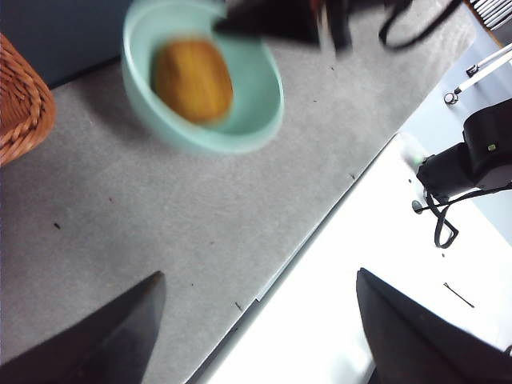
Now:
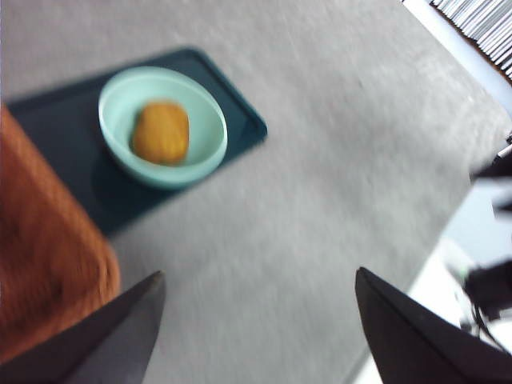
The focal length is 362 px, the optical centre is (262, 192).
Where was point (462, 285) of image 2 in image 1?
[416, 172]
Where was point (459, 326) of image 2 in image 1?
[411, 207]
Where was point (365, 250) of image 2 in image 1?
[325, 134]
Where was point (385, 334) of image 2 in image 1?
on the gripper
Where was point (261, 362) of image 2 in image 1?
[218, 227]
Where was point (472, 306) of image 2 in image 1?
[425, 191]
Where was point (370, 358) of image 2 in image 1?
[325, 230]
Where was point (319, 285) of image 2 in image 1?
[278, 162]
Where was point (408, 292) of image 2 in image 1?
[365, 175]
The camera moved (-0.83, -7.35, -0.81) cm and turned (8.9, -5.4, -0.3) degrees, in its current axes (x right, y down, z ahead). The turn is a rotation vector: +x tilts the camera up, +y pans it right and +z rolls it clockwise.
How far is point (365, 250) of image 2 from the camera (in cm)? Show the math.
Same point in image 1: (325, 134)
Lens distortion: small
With the camera's turn undone = (325, 134) rotated by (-8.9, 5.4, 0.3) degrees = (360, 191)
Parallax in y = 191 - 250 = -59 px
Pixels from centre = 191 - 192 = -1 px
Depth = (focal length * move down - pixels from centre * move ahead) / parallax = (362 * (-7.35) - (-1) * (-0.81)) / (-59) = (-2660.7 - 0.81) / (-59) = -2661.51 / (-59) = 45.1 cm
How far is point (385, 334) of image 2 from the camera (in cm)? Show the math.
Same point in image 1: it moves with the camera, so can't triangulate
Estimated depth ≈ 9.8 cm
